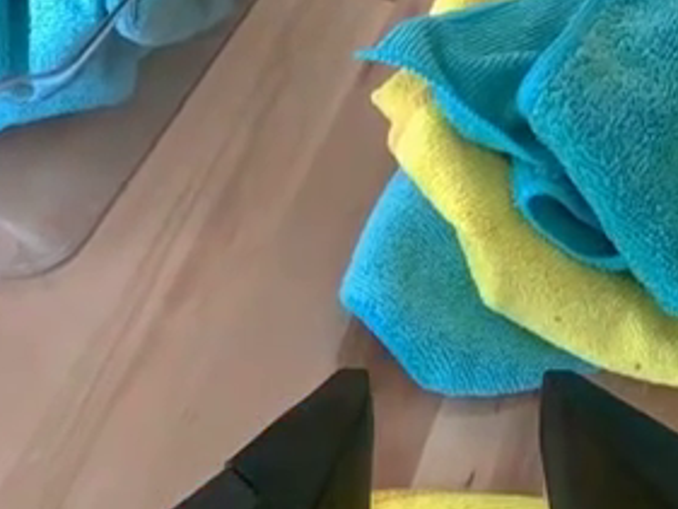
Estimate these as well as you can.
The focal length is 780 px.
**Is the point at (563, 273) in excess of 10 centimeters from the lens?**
yes

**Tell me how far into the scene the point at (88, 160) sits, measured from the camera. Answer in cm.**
approximately 34.0 centimeters

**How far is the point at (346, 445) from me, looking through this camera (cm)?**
approximately 8.1 centimeters

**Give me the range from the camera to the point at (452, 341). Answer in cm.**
approximately 27.1 centimeters

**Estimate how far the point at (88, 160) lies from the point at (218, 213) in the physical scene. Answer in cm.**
approximately 6.2 centimeters

